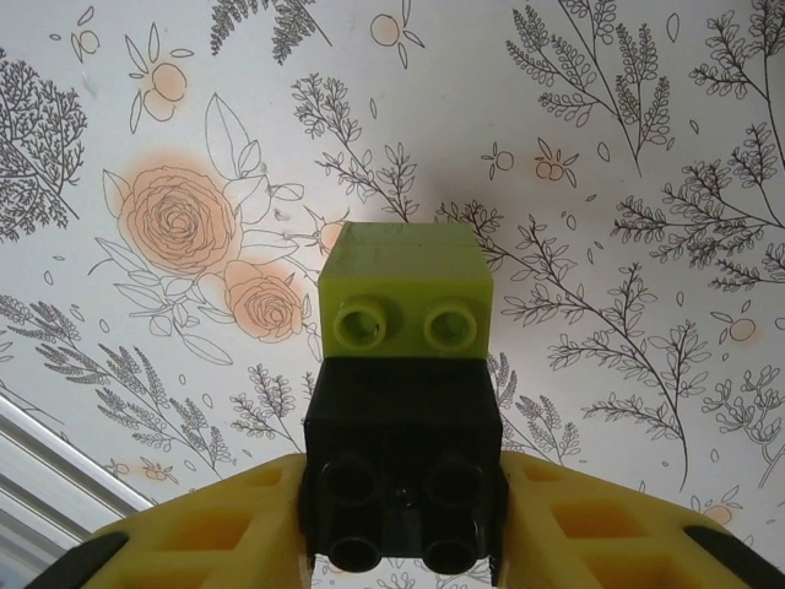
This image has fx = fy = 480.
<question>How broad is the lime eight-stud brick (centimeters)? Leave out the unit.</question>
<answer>3.2</answer>
